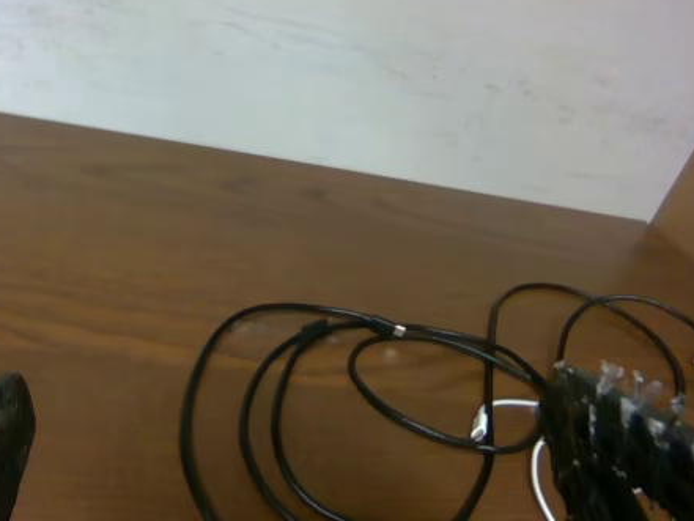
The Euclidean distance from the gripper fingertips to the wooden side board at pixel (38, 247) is thirty-five centimetres.
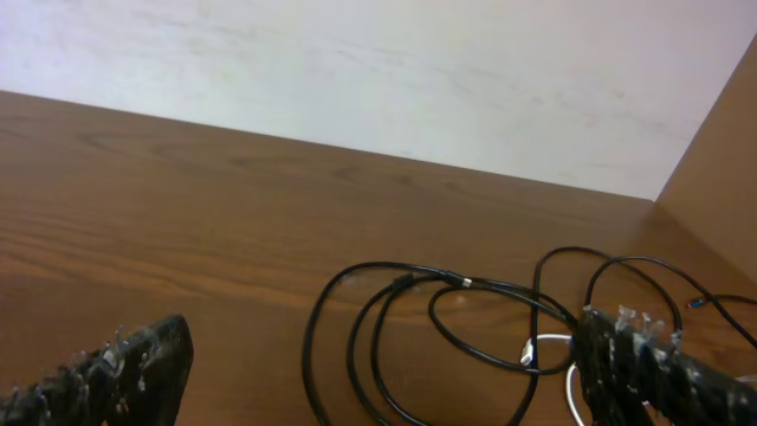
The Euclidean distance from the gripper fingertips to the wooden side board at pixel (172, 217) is thirty-six centimetres.
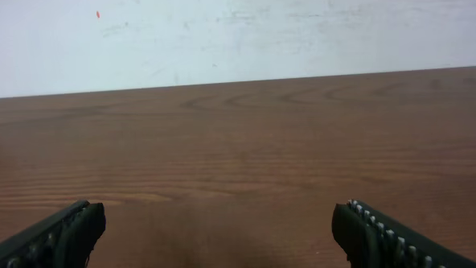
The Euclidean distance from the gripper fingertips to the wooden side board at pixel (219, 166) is twenty-seven centimetres.
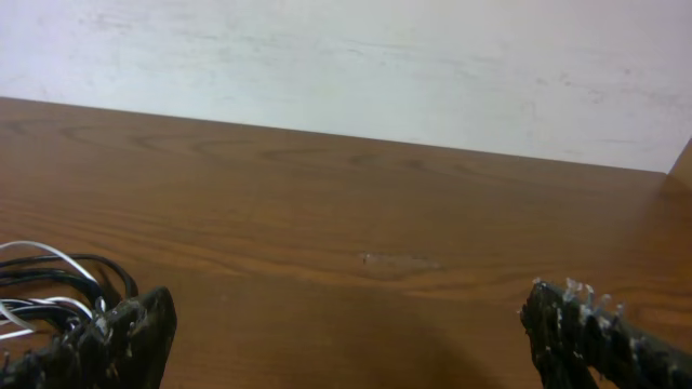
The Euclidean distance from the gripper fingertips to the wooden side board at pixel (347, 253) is twenty-seven centimetres.
